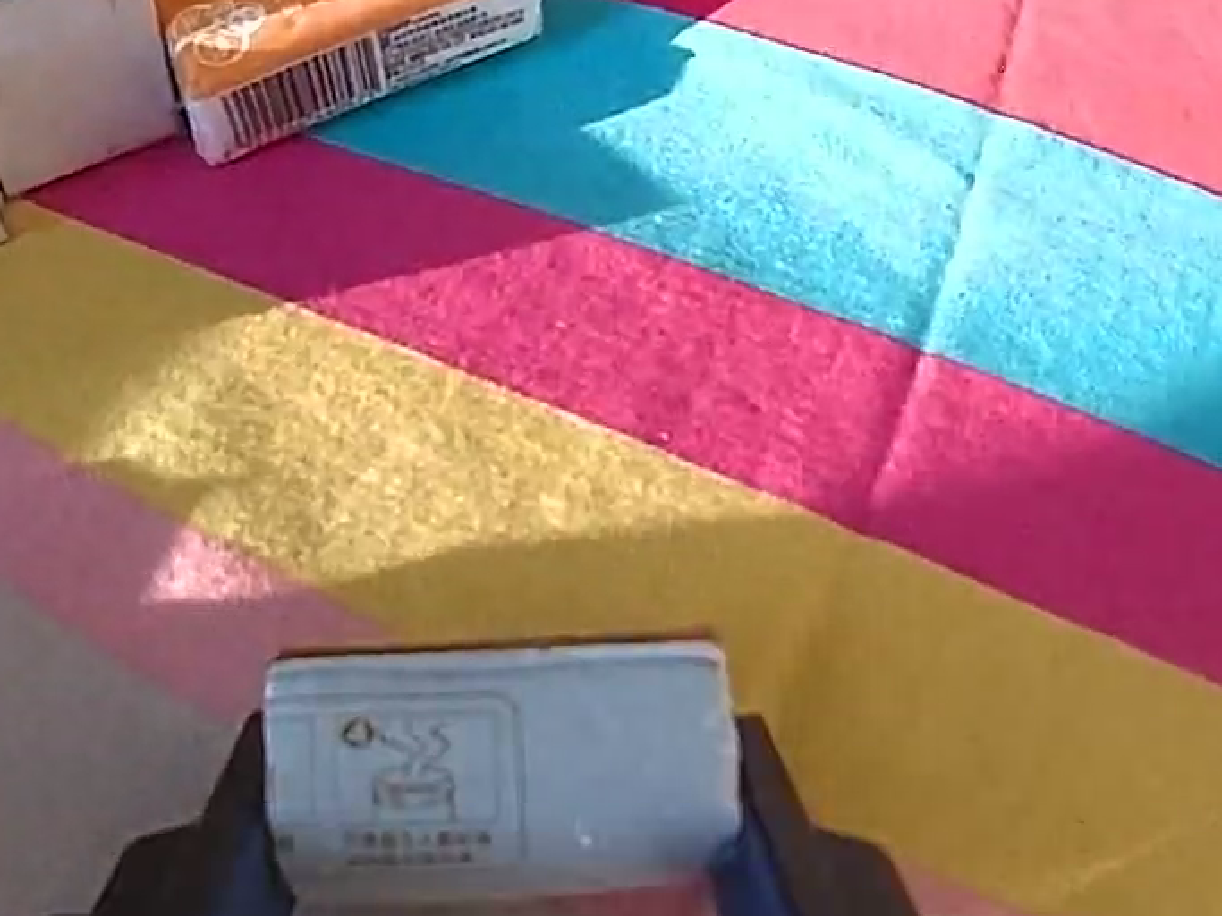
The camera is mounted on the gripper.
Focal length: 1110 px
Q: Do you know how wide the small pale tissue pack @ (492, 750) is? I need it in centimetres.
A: Around 2.5 cm, I'd say.
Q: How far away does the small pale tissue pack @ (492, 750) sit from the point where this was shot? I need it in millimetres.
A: 101 mm or so.
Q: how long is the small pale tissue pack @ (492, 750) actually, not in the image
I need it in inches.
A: 1.8 in end to end.
